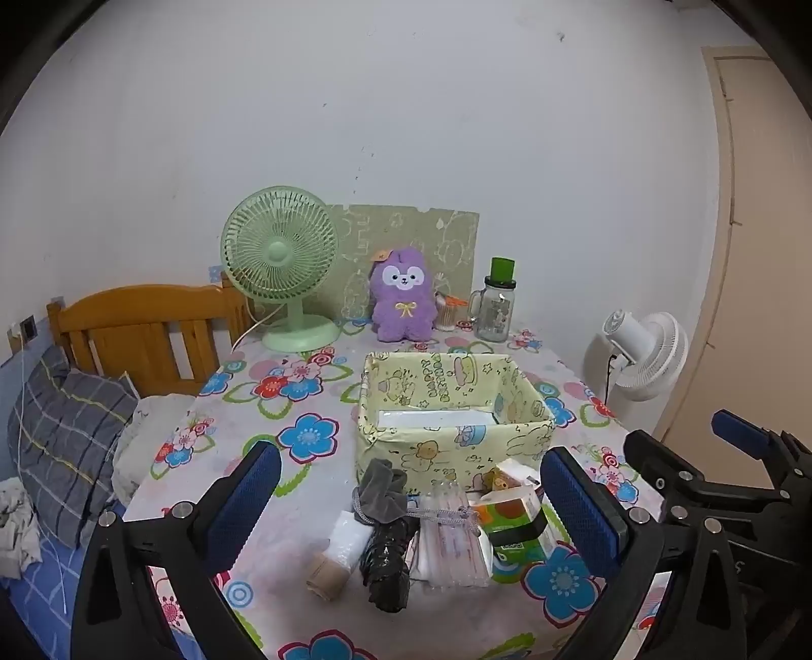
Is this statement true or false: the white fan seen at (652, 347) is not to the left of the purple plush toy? True.
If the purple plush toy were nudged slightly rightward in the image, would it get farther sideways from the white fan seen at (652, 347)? No.
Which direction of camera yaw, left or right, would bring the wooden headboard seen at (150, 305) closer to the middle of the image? Left.
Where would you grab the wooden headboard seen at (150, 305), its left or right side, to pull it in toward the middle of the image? Right.
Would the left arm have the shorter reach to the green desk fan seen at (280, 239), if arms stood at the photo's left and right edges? Yes.
